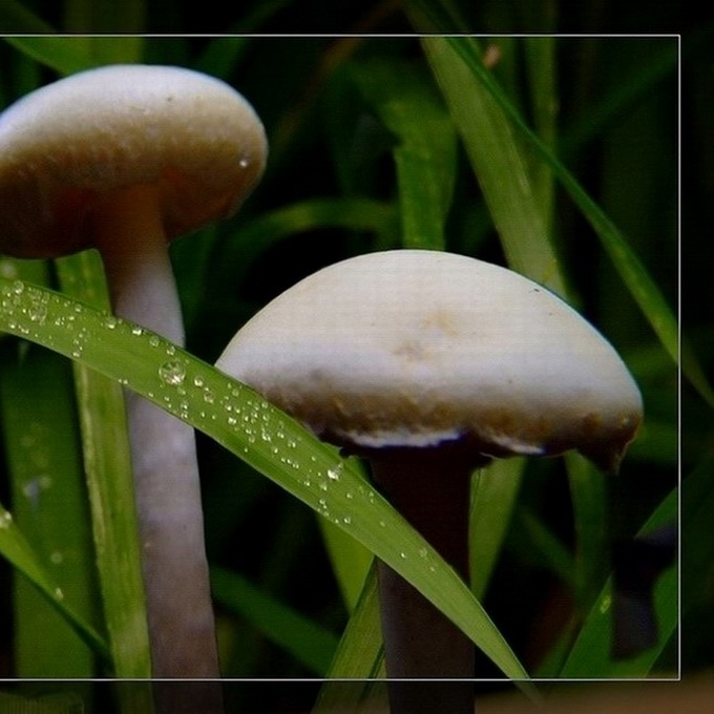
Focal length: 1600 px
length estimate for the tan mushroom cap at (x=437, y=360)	45 mm
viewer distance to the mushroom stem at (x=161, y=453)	198 mm
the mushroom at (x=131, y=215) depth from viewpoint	196 mm
